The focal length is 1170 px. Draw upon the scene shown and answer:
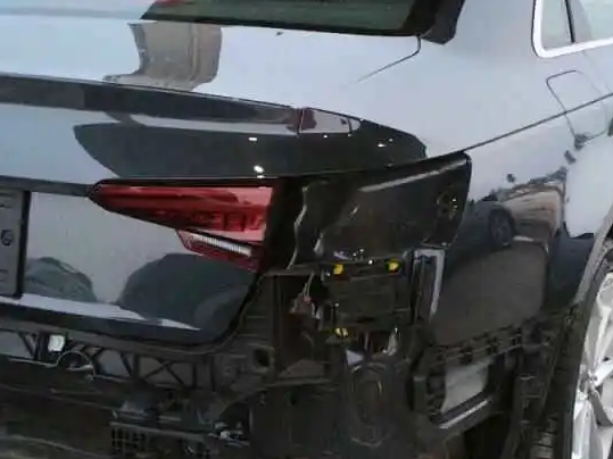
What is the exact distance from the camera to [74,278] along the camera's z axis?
214 centimetres

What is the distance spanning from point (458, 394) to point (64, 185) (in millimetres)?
835

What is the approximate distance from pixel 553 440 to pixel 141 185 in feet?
3.92

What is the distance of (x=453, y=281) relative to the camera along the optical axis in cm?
215

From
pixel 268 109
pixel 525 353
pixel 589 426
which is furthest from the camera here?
pixel 589 426

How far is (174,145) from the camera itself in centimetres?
201

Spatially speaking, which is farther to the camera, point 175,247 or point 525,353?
point 525,353

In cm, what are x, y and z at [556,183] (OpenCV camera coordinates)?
(54, -10, 251)

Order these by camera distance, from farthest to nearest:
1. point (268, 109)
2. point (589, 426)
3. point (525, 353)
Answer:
point (589, 426) → point (525, 353) → point (268, 109)

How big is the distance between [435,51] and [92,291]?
0.86 m

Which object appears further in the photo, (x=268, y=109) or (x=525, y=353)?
(x=525, y=353)

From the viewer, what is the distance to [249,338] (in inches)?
80.3

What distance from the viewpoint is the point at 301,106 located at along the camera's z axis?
6.59ft

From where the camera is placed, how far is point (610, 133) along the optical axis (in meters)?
2.85

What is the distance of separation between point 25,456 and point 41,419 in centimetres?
13

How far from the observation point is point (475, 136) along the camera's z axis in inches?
87.8

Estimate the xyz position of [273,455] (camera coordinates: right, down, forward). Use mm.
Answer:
(-61, 419, 2168)

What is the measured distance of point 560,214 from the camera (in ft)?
8.25

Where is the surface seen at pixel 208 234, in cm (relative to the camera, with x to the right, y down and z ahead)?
(-17, 1, 202)

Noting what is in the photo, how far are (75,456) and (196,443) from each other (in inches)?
11.9

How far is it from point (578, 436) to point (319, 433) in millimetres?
994

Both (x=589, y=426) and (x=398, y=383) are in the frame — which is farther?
(x=589, y=426)

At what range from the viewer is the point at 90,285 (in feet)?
6.98
